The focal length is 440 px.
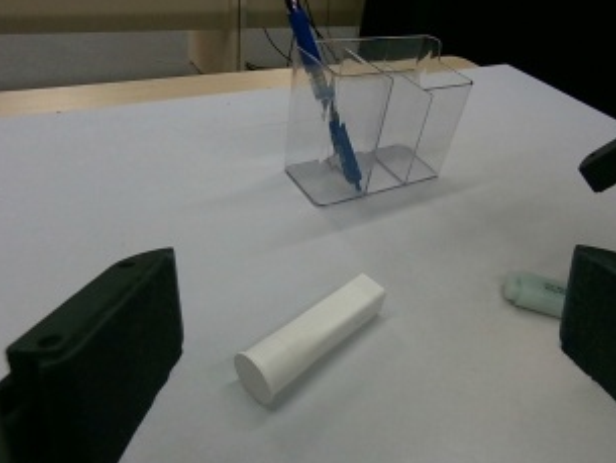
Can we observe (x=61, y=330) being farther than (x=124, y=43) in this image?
No

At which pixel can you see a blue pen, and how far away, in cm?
(326, 104), 28.3 cm

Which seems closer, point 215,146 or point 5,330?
point 5,330

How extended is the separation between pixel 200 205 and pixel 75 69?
2045mm

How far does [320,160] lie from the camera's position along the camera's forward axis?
1.011ft

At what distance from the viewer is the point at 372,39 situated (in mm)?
328

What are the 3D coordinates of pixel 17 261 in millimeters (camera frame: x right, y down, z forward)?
(-164, 17, 259)

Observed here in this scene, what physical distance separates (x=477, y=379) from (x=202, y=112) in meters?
0.331

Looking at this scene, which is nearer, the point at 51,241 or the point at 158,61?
the point at 51,241

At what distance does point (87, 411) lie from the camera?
0.062 meters

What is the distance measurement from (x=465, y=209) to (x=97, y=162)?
0.288 m

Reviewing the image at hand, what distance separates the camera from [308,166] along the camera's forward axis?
0.323m

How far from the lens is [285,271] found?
0.905 ft

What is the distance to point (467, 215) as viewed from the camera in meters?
0.343

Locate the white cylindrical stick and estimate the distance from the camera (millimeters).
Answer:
(312, 336), 215 millimeters

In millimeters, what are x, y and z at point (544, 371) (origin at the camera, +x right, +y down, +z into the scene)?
(134, 79, 238)

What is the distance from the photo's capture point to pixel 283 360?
202 millimetres

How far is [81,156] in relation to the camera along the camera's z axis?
344 mm

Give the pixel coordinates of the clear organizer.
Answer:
(415, 122)

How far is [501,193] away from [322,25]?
1.688 metres
